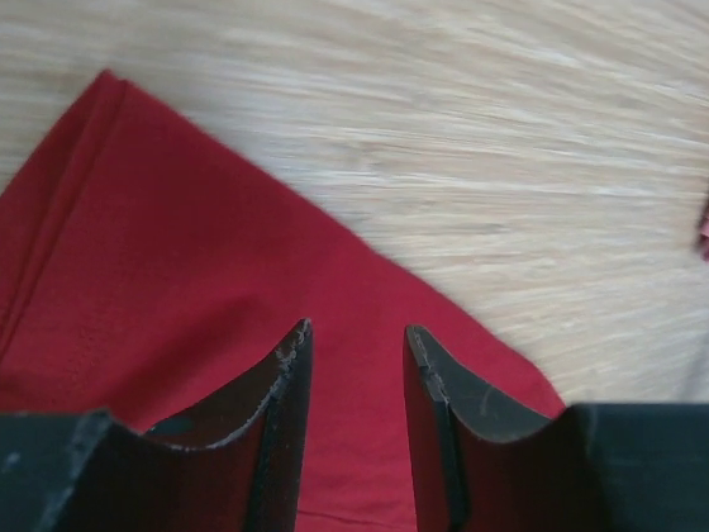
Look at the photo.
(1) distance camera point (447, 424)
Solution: approx. 7.5 cm
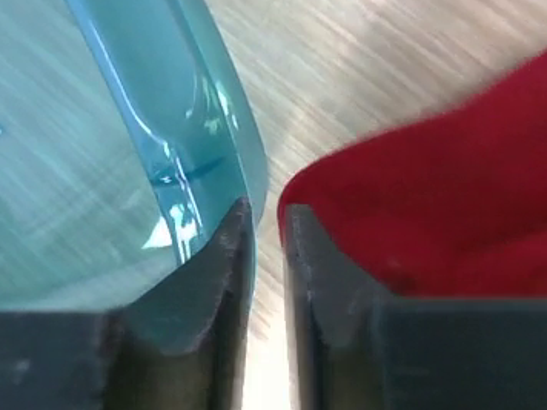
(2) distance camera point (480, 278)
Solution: approx. 20.4 cm
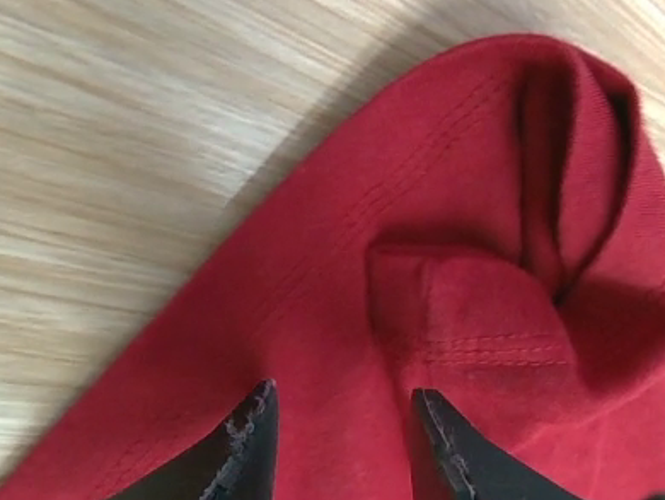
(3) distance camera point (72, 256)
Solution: approx. 12.2 cm
